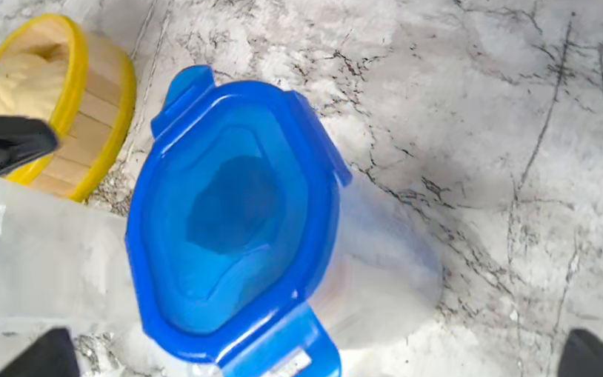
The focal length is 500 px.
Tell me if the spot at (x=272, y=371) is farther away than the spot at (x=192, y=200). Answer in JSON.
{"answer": false}
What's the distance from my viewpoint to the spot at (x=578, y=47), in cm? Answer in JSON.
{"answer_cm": 25.8}
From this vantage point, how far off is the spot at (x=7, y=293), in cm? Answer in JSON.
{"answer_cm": 28.1}
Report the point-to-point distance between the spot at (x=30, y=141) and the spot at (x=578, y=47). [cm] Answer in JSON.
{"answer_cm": 26.3}
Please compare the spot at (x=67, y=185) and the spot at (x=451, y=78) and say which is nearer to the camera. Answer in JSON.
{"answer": "spot at (x=451, y=78)"}
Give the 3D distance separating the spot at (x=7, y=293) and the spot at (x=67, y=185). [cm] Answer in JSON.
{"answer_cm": 16.2}
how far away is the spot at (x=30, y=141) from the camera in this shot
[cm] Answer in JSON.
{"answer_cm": 15.5}
